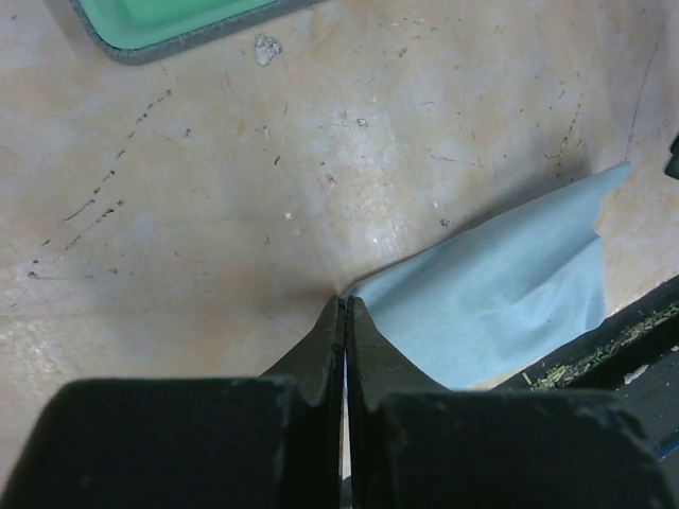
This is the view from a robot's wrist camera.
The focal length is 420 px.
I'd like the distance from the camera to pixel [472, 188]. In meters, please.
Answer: 0.166 m
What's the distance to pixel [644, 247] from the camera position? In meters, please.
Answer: 0.209 m
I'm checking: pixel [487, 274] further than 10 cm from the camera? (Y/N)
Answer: Y
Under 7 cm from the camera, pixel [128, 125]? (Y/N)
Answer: N
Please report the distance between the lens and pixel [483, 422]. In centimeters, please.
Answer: 3.2 cm
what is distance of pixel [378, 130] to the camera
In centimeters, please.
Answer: 14.8 cm
